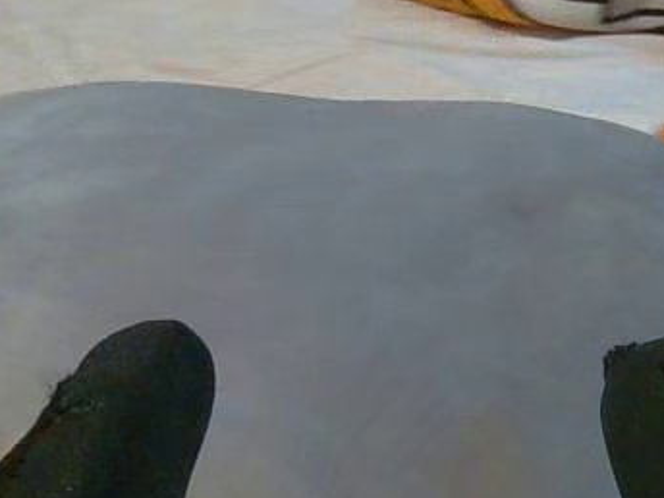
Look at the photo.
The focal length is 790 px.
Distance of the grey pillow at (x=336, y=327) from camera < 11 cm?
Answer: no
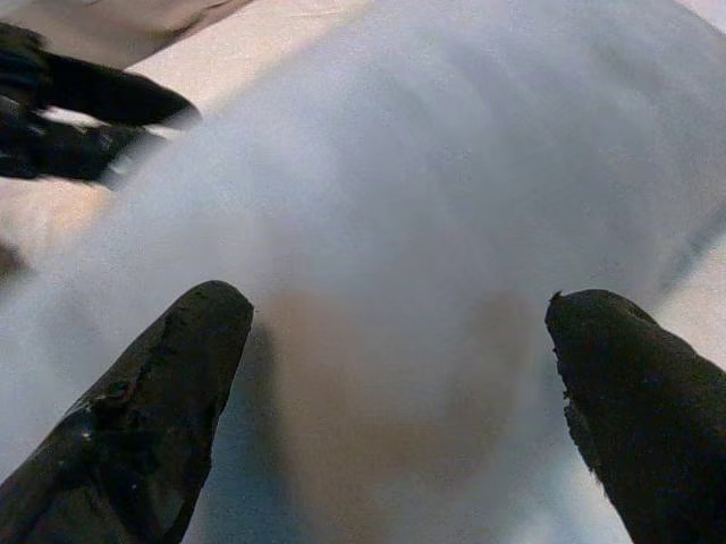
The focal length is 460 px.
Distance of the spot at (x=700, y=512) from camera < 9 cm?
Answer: yes
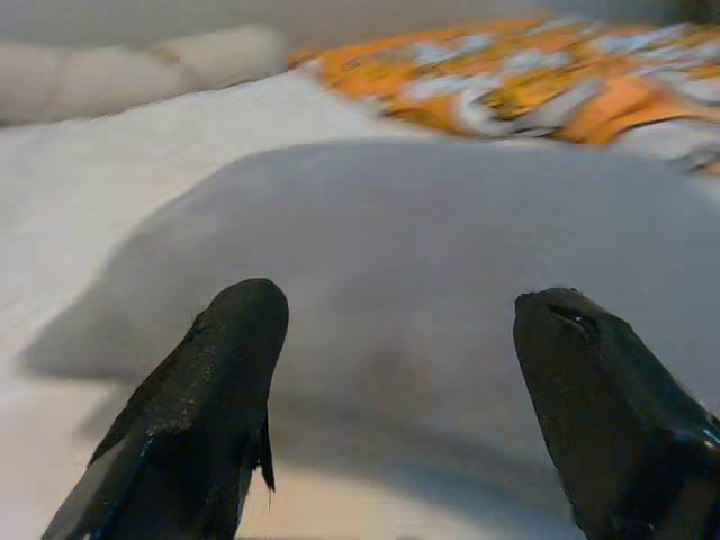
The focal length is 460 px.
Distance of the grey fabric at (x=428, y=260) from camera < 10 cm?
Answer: no
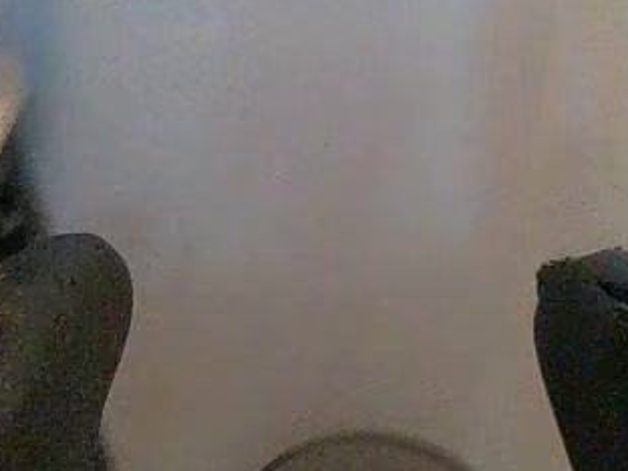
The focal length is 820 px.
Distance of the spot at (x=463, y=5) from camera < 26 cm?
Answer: no
